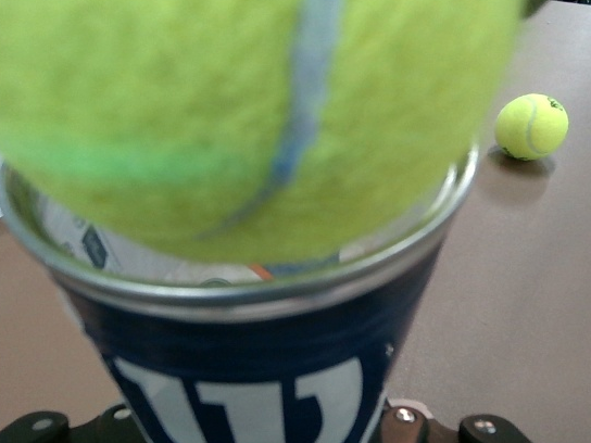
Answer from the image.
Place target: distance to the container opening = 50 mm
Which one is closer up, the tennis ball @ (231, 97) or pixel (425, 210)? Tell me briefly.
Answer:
The tennis ball @ (231, 97) is the nearer one.
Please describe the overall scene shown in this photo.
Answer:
A yellow-green tennis ball is seen up close above the open top of a dark blue container with a metallic rim and large white lettering. A second ball of the same colour rests on a plain brownish-grey surface to the right. Dark parts with metal screws, apparently belonging to the gripper, are visible along the bottom edge.
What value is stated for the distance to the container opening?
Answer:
The stated distance to the container opening is 50 mm.
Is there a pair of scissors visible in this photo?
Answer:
No, there are no scissors visible.
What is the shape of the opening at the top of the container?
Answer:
It is round.
